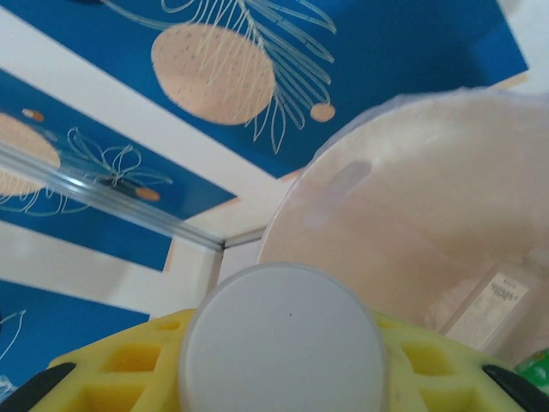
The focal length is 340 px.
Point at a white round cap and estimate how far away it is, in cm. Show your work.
Position in the image: (280, 339)
Opposite edges: (185, 337), (381, 337)
Size in pixels = 381 - 185 = 196 px
Actual size ≈ 3.7 cm
Depth = focal length · actual size / size in pixels = 340 · 3.7 / 196 = 6.4 cm
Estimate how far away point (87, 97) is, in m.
0.52
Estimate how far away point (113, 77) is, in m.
0.48
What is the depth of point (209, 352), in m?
0.06
